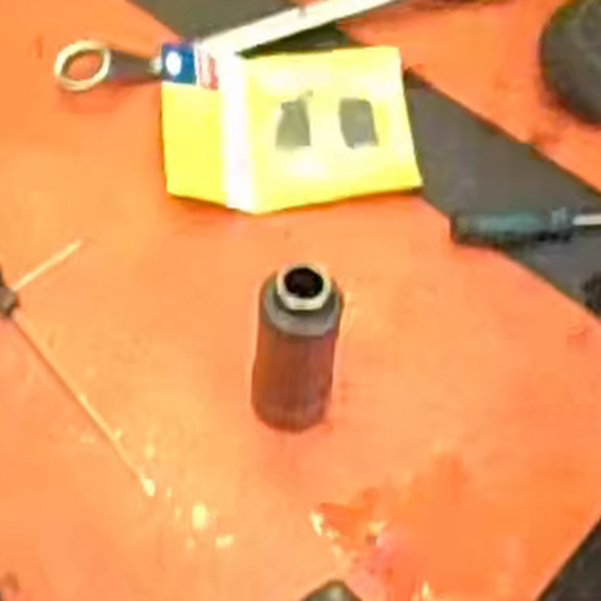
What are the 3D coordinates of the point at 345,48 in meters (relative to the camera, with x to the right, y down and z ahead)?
(0.038, -0.214, 1.042)

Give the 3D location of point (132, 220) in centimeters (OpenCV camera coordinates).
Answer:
(-12.9, -6.1, 93.0)

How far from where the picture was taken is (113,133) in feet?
3.181

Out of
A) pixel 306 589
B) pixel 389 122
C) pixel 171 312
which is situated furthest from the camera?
pixel 389 122

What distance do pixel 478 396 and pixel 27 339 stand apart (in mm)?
320

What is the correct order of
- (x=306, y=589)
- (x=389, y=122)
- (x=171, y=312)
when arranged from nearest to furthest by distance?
(x=306, y=589)
(x=171, y=312)
(x=389, y=122)

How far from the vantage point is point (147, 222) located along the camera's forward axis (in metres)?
0.930

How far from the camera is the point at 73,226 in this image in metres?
0.918

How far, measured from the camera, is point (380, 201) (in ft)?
3.161

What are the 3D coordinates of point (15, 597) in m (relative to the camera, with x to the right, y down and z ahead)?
(-0.180, 0.187, 0.766)

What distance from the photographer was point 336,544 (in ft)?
2.648

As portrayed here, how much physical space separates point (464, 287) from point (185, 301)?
207mm

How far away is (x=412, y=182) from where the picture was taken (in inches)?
38.17

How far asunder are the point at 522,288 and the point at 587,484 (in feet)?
0.535

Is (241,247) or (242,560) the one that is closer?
(242,560)

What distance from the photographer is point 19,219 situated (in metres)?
0.914

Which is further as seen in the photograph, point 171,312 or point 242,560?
point 171,312

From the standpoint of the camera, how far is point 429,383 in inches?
34.32

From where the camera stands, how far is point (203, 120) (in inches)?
38.56

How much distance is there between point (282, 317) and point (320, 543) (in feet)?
0.547

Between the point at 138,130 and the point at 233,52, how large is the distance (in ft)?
0.371

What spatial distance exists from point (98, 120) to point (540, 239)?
0.358 meters
